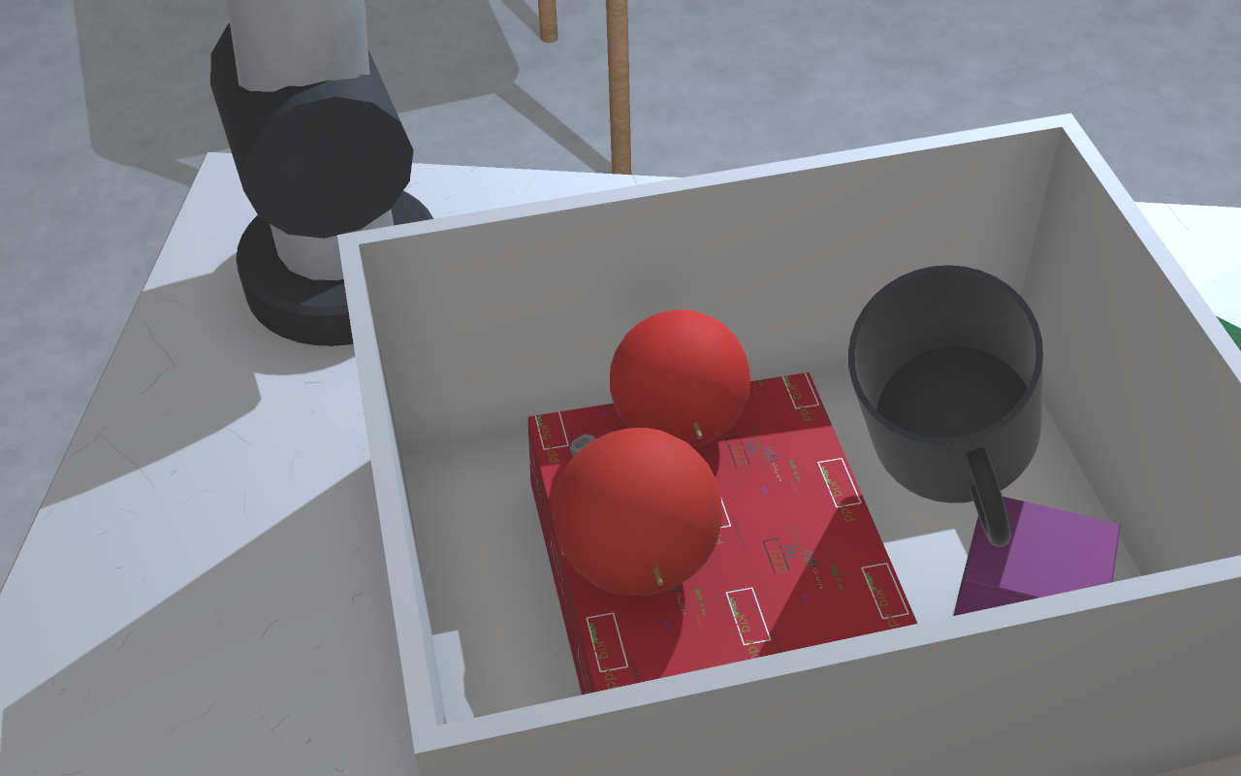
(1) What's the distance to the mug at (951, 385) from the camera position?
Solution: I'd estimate 75.5 cm.
(2) Can you tell if the point at (1079, 636) is closer to the camera than the point at (717, 603)?
Solution: yes
(3) Which lies at the greater depth: the point at (435, 634) or the point at (938, 454)?
Solution: Farther: the point at (435, 634)
(4) Let me know the depth of the point at (1211, 523).
Solution: Roughly 72.2 cm.
(5) Say whether the point at (604, 757) sits closer to the lens than the point at (483, 596) does.
Solution: yes
